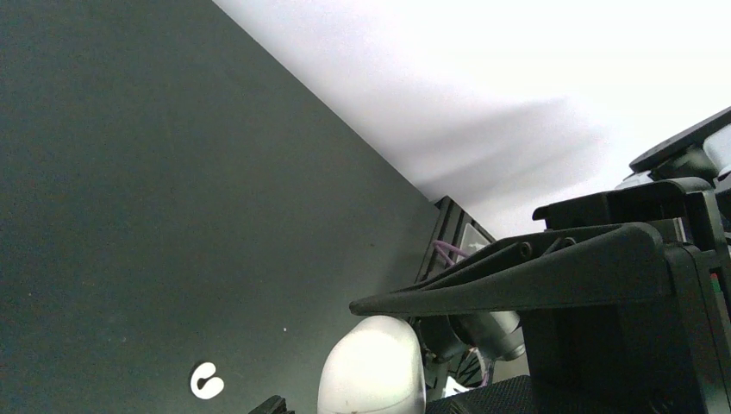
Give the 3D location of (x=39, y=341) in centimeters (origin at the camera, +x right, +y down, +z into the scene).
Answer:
(-23.5, 9.4, 26.5)

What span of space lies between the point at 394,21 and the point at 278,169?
12.04 inches

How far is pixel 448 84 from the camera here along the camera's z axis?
0.616 meters

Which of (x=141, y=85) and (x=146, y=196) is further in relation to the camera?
(x=141, y=85)

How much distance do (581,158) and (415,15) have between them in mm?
351

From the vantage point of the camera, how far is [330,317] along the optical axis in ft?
1.393

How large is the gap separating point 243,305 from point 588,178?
0.573 meters

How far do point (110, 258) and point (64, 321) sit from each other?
0.196ft

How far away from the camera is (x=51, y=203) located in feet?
1.037

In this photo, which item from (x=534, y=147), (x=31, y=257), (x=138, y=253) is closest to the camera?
(x=31, y=257)

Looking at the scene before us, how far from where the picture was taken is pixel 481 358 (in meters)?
0.529

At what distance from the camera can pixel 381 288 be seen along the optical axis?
49.4cm

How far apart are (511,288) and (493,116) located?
559 millimetres

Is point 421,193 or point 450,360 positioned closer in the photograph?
point 450,360

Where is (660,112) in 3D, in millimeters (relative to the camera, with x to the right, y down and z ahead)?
(423, -141, 537)

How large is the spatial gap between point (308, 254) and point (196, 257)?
0.128m

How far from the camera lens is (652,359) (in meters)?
0.108

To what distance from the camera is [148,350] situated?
0.302 m

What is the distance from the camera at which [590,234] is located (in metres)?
0.121

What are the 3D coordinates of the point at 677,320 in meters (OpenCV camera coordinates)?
(0.083, 0.030, 0.100)

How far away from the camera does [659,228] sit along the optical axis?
0.379 ft

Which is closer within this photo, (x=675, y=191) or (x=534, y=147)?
(x=675, y=191)

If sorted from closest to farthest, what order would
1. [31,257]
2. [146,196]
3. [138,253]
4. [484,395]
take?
[484,395] < [31,257] < [138,253] < [146,196]
